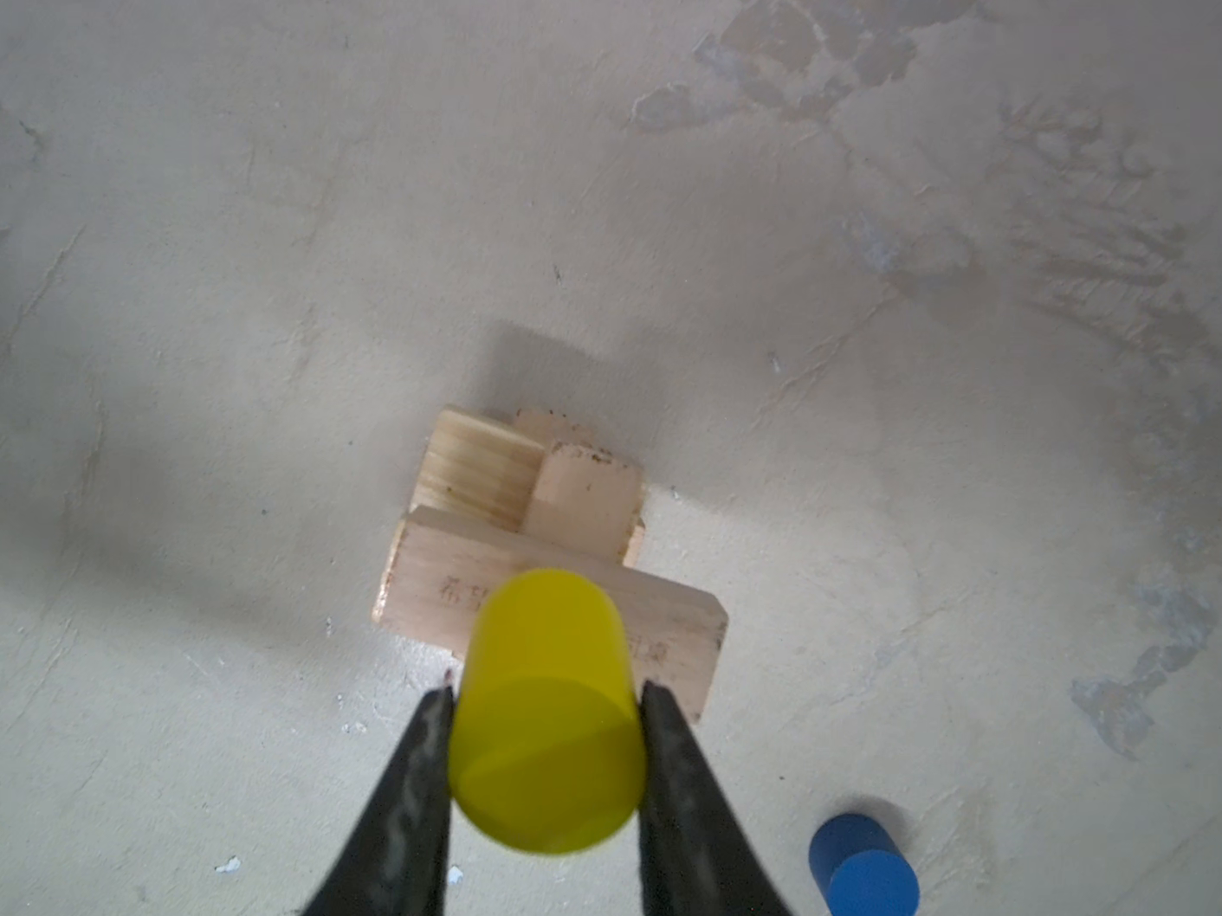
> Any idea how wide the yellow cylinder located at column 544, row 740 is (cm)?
roughly 2.7 cm
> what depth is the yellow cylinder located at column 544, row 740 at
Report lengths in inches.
roughly 3.3 in
